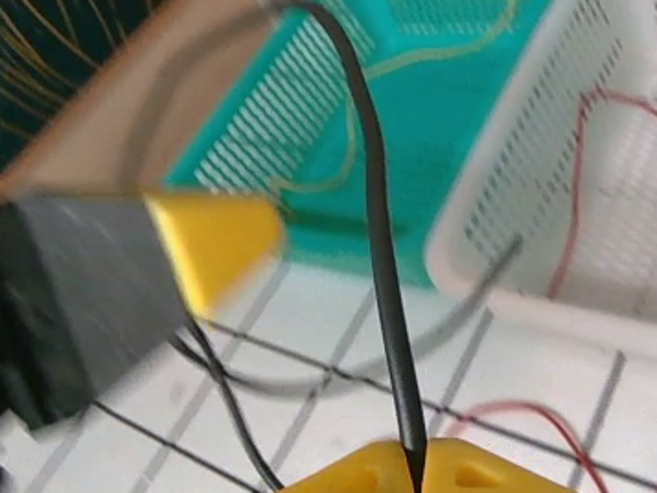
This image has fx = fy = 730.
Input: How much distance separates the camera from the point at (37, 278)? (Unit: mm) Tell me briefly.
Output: Maybe 192 mm.
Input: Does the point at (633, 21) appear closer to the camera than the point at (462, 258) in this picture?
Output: no
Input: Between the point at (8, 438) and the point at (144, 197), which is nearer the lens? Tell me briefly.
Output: That's the point at (144, 197).
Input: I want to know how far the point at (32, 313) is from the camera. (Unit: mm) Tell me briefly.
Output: The camera is 196 mm from the point at (32, 313).
